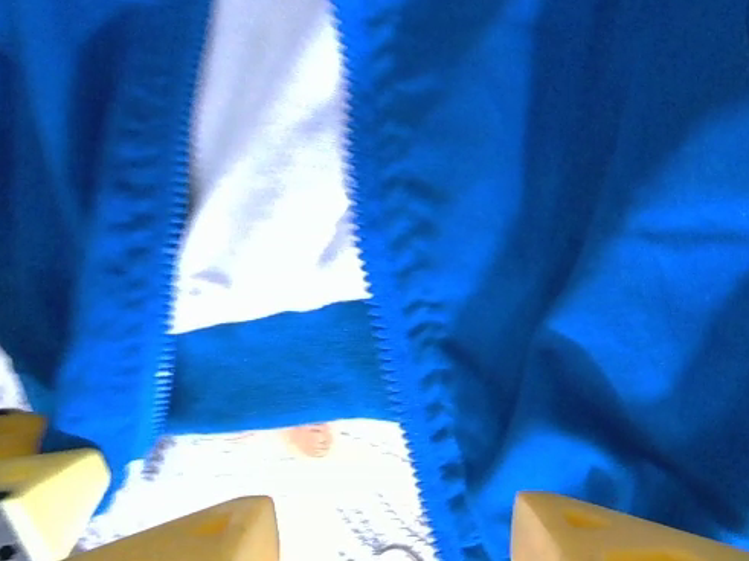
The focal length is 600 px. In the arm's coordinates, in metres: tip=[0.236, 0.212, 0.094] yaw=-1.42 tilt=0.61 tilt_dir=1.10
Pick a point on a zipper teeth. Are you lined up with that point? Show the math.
Zipper teeth: pixel (379, 326)
Going straight down, the gripper lands at: (518, 417)
Error right in the picture ≈ -0.046 m
Error up in the picture ≈ 0.018 m
Picture right, in the arm's axes = (cos(yaw), sin(yaw)) = (cos(-1.42), sin(-1.42)) = (0.150, -0.989)
Picture up, in the arm's axes = (-sin(yaw), cos(yaw)) = (0.989, 0.150)
Move = error right × picture right + error up × picture up = -0.046 × (0.150, -0.989) + 0.018 × (0.989, 0.150) = (0.011, 0.048) m
New position = tip + move = (0.236, 0.212) + (0.011, 0.048) = (0.247, 0.260) m
Distance to move = √(0.011² + 0.048²) = 0.049 m
Lined up (within 0.02 m)? 0.049 ≥ 0.02, so no
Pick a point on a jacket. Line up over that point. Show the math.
Jacket: pixel (609, 128)
Going straight down, the gripper lands at: (518, 417)
Error right in the picture ≈ 0.020 m
Error up in the picture ≈ 0.068 m
Picture right, in the arm's axes = (cos(yaw), sin(yaw)) = (cos(-1.42), sin(-1.42)) = (0.150, -0.989)
Picture up, in the arm's axes = (-sin(yaw), cos(yaw)) = (0.989, 0.150)
Move = error right × picture right + error up × picture up = 0.020 × (0.150, -0.989) + 0.068 × (0.989, 0.150) = (0.070, -0.010) m
New position = tip + move = (0.236, 0.212) + (0.070, -0.010) = (0.306, 0.202) m
Distance to move = √(0.070² + (-0.010)²) = 0.071 m
Lined up already (within 0.02 m)? 0.071 ≥ 0.02, so no
